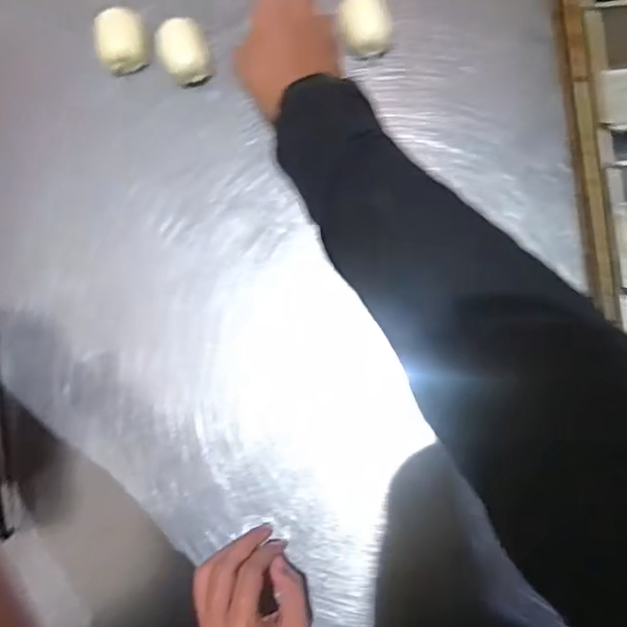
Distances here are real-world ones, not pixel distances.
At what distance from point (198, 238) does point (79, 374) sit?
16.2cm

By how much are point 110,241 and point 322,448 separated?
272mm

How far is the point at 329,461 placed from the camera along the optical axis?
480 millimetres

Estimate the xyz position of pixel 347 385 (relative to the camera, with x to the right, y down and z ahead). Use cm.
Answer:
(3.3, 6.5, 48.4)

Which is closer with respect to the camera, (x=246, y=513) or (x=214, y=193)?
(x=246, y=513)

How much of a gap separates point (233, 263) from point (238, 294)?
0.029 m

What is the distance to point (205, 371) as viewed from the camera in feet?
1.650

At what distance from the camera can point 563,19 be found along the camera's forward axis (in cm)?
42.7

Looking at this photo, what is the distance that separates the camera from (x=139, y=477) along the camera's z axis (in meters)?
0.502

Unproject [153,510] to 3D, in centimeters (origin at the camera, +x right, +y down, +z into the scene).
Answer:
(-13.6, 17.3, 49.5)

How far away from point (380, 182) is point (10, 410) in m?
0.422

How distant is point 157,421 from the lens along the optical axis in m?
0.506

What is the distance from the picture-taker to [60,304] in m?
0.529

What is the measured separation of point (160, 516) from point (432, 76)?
46.1 cm

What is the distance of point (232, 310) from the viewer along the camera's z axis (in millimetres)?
508

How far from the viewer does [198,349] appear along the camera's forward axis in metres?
0.507

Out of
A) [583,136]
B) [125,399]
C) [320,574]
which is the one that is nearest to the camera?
[583,136]

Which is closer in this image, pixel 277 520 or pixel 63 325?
pixel 277 520

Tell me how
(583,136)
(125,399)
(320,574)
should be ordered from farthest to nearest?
1. (125,399)
2. (320,574)
3. (583,136)

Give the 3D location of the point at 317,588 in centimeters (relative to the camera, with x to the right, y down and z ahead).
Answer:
(0.6, 23.3, 45.9)

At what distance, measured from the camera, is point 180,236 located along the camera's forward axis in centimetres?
52.4

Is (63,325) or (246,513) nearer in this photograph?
(246,513)

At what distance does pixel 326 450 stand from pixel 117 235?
10.85 inches
